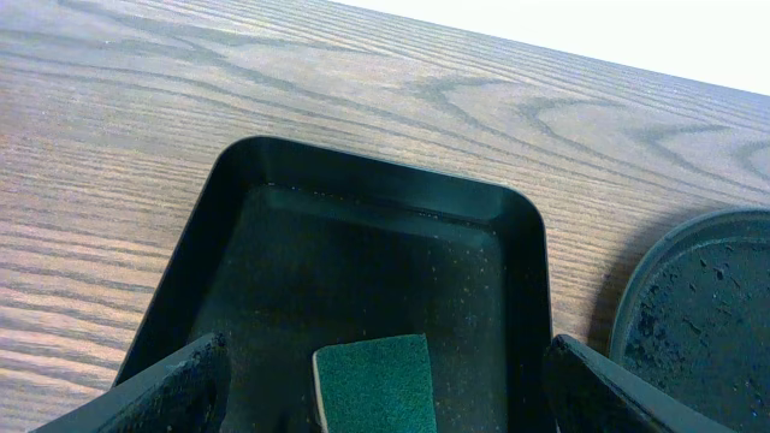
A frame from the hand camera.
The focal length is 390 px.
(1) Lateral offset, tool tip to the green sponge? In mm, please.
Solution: 6 millimeters to the left
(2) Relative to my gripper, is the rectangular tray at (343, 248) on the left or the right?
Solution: Left
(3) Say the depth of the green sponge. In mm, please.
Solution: 179 millimeters
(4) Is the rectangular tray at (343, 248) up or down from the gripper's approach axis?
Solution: Down
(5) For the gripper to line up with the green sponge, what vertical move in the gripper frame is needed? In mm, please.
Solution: 71 millimeters down
